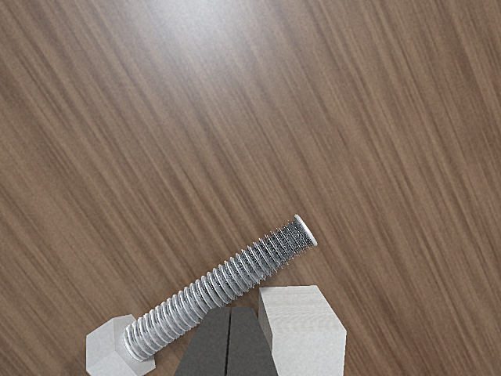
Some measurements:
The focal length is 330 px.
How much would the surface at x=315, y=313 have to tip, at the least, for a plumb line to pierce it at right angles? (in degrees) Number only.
90
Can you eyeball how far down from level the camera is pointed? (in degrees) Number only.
78
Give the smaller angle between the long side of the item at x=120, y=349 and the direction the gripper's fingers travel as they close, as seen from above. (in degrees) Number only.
31
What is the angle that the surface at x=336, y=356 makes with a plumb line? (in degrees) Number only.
90
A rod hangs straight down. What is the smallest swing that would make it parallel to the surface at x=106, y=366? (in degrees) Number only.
90
